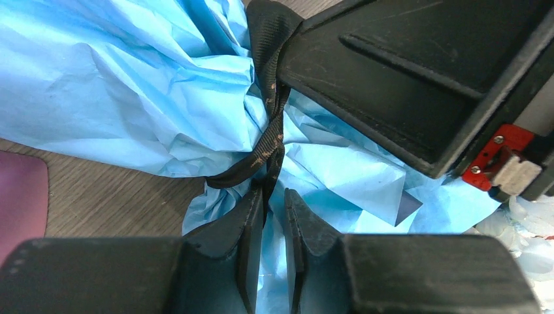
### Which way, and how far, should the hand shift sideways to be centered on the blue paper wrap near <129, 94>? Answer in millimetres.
48mm to the left, approximately.

